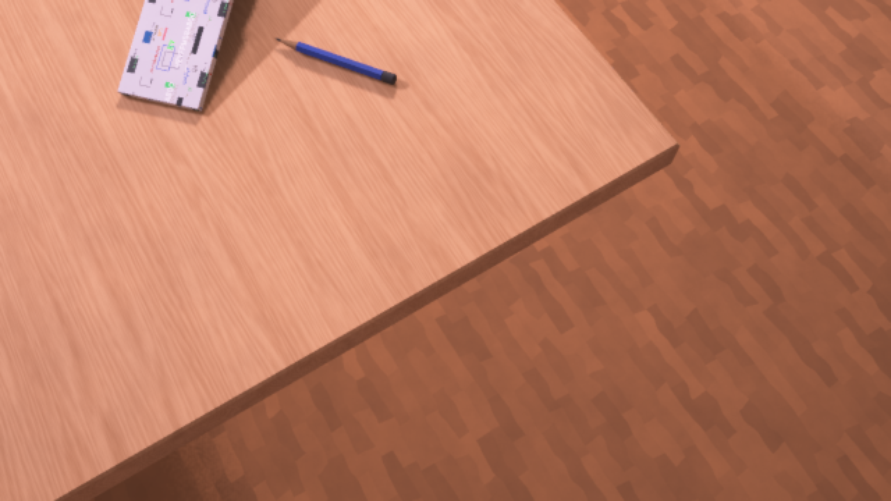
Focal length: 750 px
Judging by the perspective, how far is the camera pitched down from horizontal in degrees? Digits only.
66
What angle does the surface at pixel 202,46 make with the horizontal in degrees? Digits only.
17
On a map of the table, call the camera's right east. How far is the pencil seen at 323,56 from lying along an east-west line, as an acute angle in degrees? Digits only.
23
